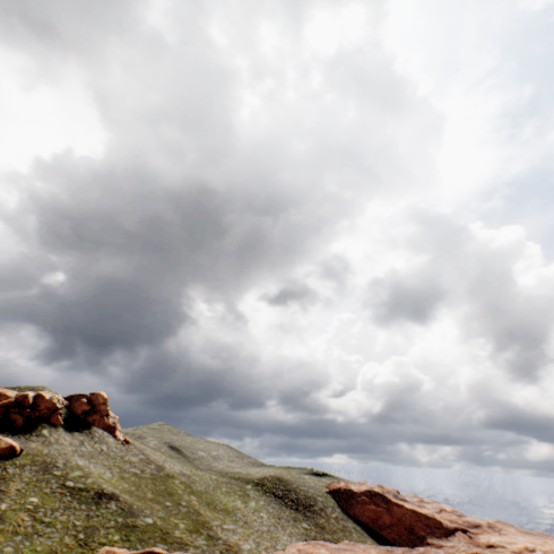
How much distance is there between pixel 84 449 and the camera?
63395 mm

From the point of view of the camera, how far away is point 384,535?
66.8 meters

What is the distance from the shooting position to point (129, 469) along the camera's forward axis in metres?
62.4

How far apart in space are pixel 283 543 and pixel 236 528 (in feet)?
24.7

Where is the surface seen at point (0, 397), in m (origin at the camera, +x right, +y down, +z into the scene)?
(-47.95, 21.54, 64.36)

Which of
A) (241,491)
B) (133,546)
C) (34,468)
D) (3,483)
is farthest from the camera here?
(241,491)

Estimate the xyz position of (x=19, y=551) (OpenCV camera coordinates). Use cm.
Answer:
(-2644, 2863, 3731)

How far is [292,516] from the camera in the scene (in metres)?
62.3

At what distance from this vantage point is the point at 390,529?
67081 millimetres

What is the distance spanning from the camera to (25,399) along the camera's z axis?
63.5m

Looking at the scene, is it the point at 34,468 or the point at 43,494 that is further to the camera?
the point at 34,468

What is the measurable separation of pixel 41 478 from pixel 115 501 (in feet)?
35.3

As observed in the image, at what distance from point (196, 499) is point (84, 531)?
2011cm

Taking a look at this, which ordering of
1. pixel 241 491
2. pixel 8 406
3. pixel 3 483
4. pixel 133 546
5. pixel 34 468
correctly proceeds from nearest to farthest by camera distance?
pixel 133 546 → pixel 3 483 → pixel 34 468 → pixel 8 406 → pixel 241 491

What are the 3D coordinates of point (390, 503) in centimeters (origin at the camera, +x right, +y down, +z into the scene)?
(2320, 4643, 7025)

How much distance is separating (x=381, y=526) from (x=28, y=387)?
7318 cm

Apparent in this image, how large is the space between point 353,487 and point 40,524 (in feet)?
191

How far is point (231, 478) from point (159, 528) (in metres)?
29.8

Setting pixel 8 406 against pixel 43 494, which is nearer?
pixel 43 494

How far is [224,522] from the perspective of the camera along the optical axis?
54.1 m

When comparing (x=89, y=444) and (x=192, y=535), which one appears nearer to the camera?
(x=192, y=535)

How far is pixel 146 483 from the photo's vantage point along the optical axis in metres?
59.7

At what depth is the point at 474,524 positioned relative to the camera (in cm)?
7274
